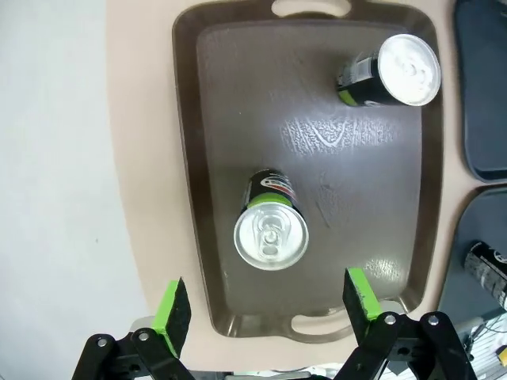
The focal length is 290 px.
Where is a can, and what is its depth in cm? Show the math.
Location: (270, 229)
Edge pixels: (234, 233), (298, 210)
Apparent size = sqrt((298 - 234)^2 + (233 - 210)^2) = 68 px
Actual size ≈ 4.8 cm
Depth = focal length * actual size / apparent size = 290 * 4.8 / 68 = 20.5 cm
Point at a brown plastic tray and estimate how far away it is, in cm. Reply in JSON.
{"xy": [261, 107], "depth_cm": 28.8}
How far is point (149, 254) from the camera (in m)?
0.338
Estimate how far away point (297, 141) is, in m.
0.297
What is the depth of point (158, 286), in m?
0.352
